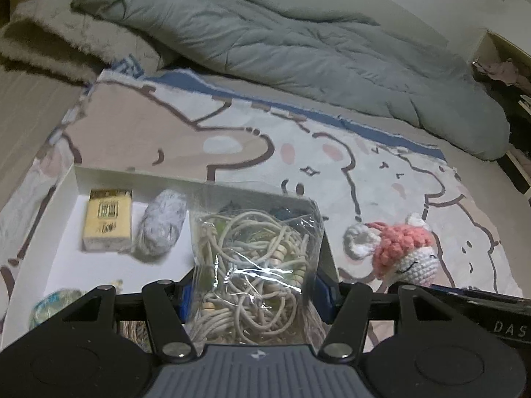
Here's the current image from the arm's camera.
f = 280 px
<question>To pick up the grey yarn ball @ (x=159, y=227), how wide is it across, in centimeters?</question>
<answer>4.5 cm.</answer>
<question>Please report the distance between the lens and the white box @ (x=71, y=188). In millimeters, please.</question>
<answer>275 mm.</answer>
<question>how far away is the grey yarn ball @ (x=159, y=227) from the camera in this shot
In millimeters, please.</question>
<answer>264 mm.</answer>
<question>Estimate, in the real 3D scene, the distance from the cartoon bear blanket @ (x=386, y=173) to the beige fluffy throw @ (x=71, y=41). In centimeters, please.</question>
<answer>73.5 cm.</answer>
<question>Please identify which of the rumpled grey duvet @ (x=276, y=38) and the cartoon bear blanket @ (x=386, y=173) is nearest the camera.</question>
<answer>The cartoon bear blanket.</answer>
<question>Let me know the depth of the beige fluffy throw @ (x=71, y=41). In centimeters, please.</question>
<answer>39.5 cm.</answer>
